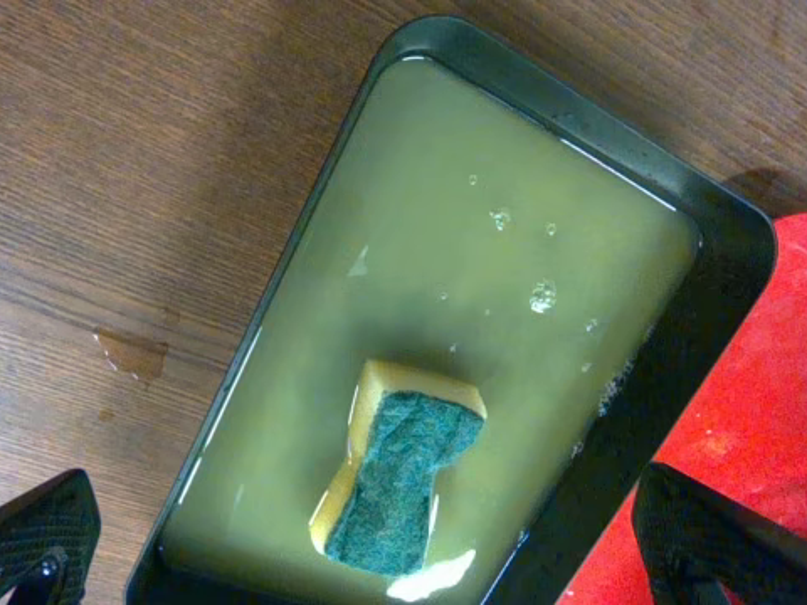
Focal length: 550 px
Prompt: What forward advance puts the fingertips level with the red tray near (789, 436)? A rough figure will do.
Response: 17cm

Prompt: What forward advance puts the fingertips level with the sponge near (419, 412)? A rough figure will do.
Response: 12cm

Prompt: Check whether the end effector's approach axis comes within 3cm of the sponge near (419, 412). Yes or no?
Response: No

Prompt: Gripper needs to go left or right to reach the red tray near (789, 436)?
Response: Right

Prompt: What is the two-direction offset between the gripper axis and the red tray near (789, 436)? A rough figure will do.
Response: Right 24cm and down 13cm

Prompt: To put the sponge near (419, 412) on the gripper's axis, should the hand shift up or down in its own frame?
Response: Down

